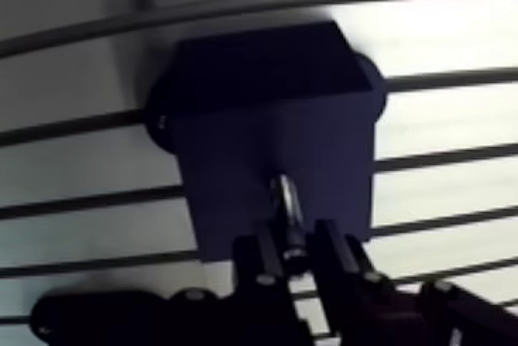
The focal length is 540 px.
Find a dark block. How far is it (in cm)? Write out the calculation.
Position in the image: (270, 98)
Edge pixels: (175, 154), (374, 126)
Span in pixels = sqrt((374 - 175)^2 + (154 - 126)^2) = 201 px
Real span ≈ 7.4 cm
Depth = focal length * real span / span in pixels = 540 * 7.4 / 201 = 19.9 cm
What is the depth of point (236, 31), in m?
0.241
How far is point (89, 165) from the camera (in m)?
0.289
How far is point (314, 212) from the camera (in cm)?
21.5
